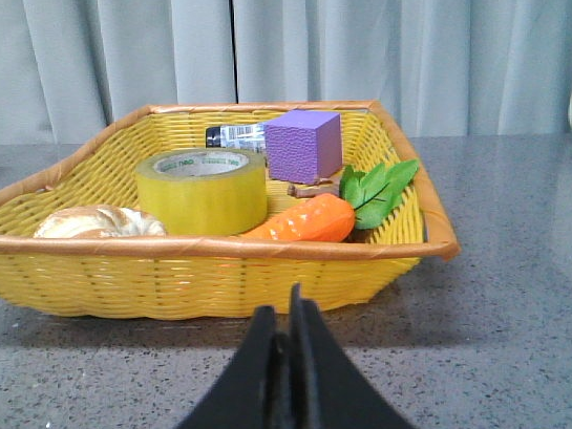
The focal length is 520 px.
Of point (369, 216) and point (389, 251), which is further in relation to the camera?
point (369, 216)

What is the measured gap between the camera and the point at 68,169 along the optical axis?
0.441m

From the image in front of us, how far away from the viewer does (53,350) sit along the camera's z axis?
0.968ft

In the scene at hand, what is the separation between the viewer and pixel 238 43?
716 mm

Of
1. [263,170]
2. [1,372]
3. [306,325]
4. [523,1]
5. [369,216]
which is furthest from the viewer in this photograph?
[523,1]

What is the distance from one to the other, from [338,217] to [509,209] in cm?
21.2

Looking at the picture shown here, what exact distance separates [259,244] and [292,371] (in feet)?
0.532

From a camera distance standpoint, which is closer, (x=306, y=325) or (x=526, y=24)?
(x=306, y=325)

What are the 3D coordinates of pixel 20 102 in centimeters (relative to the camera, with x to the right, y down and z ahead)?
(-39.5, -16.7, 76.4)

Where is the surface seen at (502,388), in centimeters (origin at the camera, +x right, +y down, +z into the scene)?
(10.5, 8.4, 25.7)

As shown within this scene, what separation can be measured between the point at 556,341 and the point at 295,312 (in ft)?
0.783

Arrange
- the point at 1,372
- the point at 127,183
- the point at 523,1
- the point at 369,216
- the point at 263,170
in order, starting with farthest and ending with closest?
the point at 523,1, the point at 127,183, the point at 263,170, the point at 369,216, the point at 1,372

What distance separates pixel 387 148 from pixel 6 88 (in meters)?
0.601

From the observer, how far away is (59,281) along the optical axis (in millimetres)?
278

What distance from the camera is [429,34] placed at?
68.4 cm

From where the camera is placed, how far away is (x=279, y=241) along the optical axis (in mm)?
259

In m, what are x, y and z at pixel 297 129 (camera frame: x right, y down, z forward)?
(0.011, -0.083, 0.502)

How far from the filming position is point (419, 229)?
294 mm

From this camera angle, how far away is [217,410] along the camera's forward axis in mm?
74

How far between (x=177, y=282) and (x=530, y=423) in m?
0.179

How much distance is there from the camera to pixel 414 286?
348 mm

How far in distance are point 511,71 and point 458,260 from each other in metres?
0.434

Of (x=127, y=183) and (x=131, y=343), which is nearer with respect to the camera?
(x=131, y=343)
